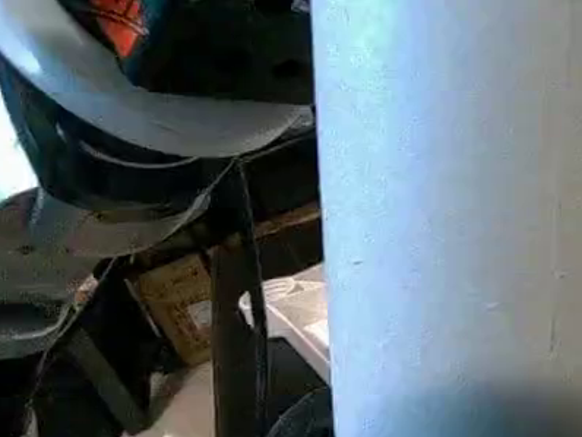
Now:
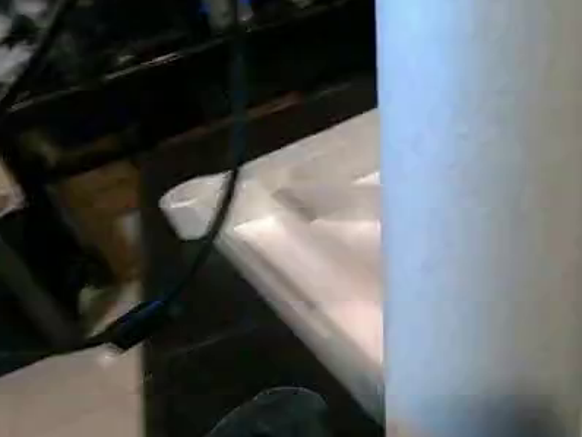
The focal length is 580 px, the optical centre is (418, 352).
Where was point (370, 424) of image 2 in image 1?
out of view
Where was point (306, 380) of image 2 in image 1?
out of view
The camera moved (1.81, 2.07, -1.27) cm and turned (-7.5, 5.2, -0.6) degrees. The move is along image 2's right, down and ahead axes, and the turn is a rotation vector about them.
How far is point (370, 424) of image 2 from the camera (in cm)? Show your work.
In image 1: out of view, so can't triangulate
Depth by eye ≈ 30.8 cm
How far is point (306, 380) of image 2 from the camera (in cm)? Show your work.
In image 1: out of view, so can't triangulate
Depth by eye ≈ 34.2 cm
